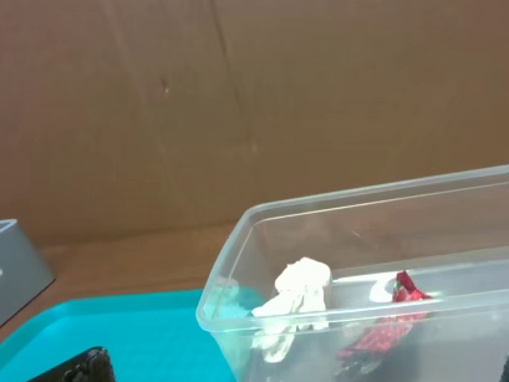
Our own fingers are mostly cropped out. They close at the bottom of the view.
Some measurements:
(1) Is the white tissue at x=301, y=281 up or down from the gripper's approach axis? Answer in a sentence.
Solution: In the tool frame, the vertical direction toward the white tissue at x=301, y=281 is down.
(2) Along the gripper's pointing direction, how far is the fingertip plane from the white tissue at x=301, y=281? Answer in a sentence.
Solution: Ignoring sideways offset, the white tissue at x=301, y=281 is ahead of the fingertips along the approach axis by 24.4 cm.
